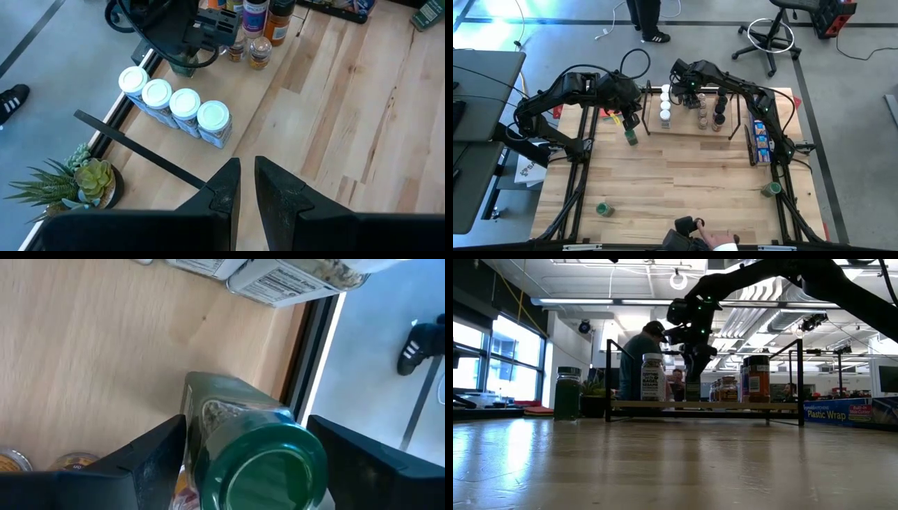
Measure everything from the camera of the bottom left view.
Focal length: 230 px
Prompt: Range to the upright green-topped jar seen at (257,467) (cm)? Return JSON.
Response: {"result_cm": 6.7}

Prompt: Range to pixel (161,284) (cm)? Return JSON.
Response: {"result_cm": 14.6}

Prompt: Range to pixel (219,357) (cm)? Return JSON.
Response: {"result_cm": 16.7}

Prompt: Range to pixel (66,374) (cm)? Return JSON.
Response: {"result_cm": 14.4}

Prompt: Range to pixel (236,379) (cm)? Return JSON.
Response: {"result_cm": 16.3}

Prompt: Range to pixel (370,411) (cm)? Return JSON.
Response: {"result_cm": 131.0}

